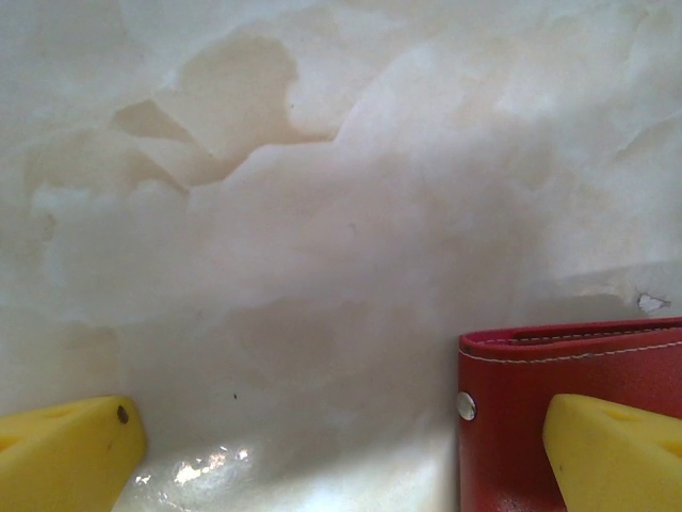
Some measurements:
<question>Say how far the point at (142,228) is from the point at (518,97). Give it in inches.</question>
<answer>3.8 in</answer>
<question>If I'm looking through this camera, how far away is the point at (31,114) (inches)?</question>
<answer>3.2 in</answer>
<question>Find the depth of the point at (47,373). Give it in inches.</question>
<answer>3.4 in</answer>
<question>Find the distance between the point at (31,114) and the point at (259,100). Give it in inches.</question>
<answer>1.8 in</answer>
<question>camera to the point at (518,97) distance pls
Give it in inches.</question>
<answer>4.2 in</answer>
<question>camera to the point at (259,100) distance pls
Give it in inches.</question>
<answer>3.6 in</answer>
